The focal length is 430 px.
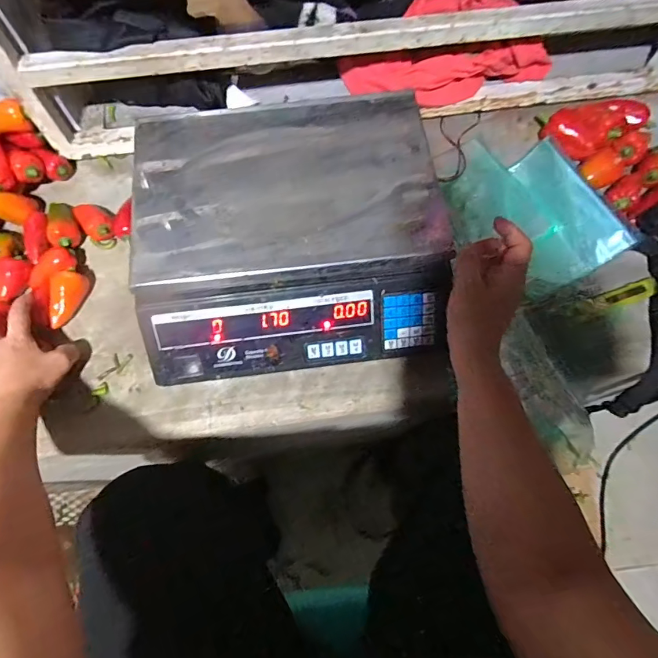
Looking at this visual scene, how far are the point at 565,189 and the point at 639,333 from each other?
0.645ft

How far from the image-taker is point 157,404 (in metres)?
0.493

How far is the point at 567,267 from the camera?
0.543 m

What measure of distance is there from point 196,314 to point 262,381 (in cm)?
11.3

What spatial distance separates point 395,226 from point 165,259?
0.237 meters

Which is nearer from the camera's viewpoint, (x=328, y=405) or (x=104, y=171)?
(x=328, y=405)

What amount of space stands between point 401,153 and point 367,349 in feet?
0.728

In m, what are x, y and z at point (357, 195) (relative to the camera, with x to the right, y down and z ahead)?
(0.030, -0.142, 0.460)

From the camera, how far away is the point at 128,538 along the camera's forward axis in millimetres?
502

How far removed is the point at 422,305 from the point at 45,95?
0.515 m

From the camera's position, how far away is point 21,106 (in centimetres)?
51.6

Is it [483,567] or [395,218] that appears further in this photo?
[395,218]

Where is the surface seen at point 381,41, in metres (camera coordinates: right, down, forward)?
(0.062, -0.340, 0.508)

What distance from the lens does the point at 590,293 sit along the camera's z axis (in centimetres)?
52.0

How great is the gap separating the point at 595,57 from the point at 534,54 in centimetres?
15.0

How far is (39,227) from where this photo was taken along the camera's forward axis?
1.783 feet

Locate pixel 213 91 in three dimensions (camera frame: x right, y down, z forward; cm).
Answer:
(-15.8, -32.4, 58.0)

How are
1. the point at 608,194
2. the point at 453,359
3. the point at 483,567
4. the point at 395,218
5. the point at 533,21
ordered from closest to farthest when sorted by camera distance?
the point at 483,567 < the point at 453,359 < the point at 395,218 < the point at 533,21 < the point at 608,194

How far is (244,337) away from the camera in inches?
18.26

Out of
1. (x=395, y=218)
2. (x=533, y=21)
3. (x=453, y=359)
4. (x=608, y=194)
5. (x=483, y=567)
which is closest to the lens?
(x=483, y=567)

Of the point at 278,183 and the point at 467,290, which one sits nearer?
the point at 467,290

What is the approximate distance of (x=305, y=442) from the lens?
861 millimetres

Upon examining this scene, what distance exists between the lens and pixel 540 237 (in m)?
0.568
